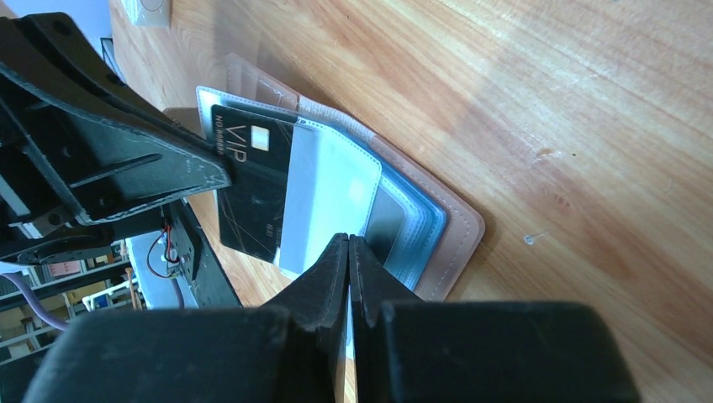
In the left-right direction, the thin dark credit card at (253, 136) is displaced from the claw by 41 mm left.
Ignoring sideways offset, the thin dark credit card at (253, 136) is ahead of the fingertips along the gripper's axis by 50 mm.
